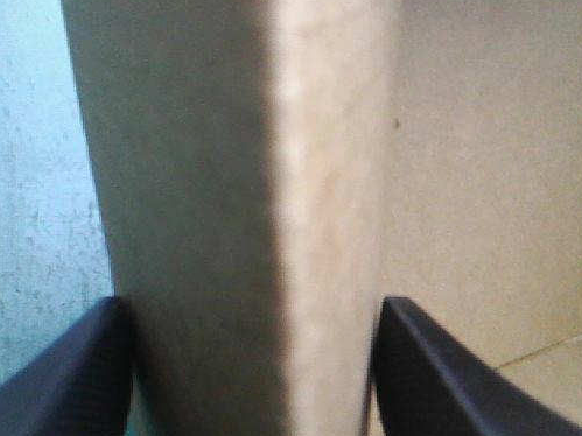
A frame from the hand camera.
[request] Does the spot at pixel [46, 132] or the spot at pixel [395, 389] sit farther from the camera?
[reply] The spot at pixel [46, 132].
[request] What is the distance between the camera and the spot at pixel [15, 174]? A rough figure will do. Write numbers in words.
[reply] Thirty-three centimetres.
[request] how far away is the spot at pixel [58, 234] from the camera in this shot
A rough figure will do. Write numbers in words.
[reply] Thirty-three centimetres.
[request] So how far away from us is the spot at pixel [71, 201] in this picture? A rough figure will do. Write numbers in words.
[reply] Thirty-four centimetres.
